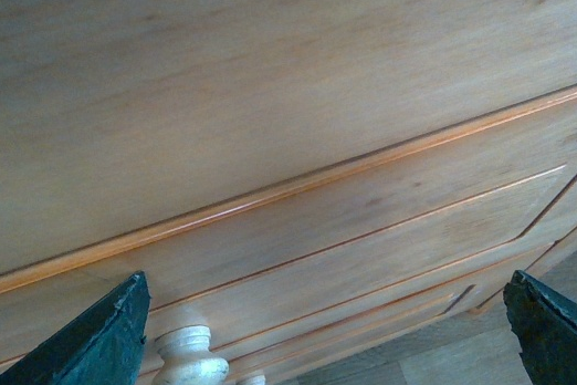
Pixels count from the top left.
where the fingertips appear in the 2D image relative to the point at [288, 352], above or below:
above
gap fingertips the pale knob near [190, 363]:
5.2 cm
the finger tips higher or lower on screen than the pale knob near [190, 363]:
higher
